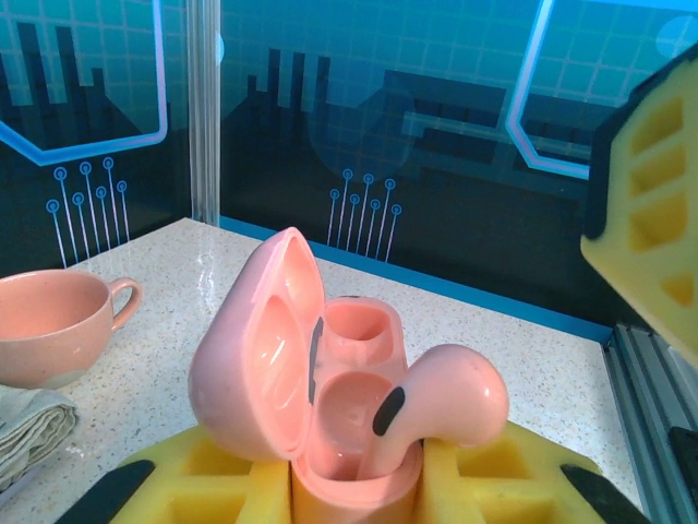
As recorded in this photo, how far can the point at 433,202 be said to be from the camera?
66.8 centimetres

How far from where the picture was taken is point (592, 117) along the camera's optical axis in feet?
1.805

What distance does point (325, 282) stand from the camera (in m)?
0.635

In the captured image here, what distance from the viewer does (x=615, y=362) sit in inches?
22.24

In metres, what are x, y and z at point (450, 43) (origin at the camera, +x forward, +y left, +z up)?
(0.577, -0.140, 0.298)

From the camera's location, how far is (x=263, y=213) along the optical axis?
2.597ft

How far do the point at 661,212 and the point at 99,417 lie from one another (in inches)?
16.85

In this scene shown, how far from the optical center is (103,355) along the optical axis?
1.434 feet

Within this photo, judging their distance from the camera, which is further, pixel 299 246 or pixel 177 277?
pixel 177 277

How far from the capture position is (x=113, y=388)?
15.78 inches

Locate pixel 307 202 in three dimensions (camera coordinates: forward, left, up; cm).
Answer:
(75.0, 7.4, 10.4)

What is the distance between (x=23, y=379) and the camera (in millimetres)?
355

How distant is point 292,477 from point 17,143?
1.938 feet

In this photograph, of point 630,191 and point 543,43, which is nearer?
point 630,191

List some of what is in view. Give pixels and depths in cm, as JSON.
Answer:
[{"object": "pink earbud", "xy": [442, 399], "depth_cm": 5.8}, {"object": "pink case", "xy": [338, 489], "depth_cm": 6.1}, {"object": "open lid", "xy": [256, 338], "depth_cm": 6.3}]

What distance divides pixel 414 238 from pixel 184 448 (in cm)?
65.2

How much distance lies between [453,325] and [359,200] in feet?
0.869

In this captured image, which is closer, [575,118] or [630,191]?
[630,191]
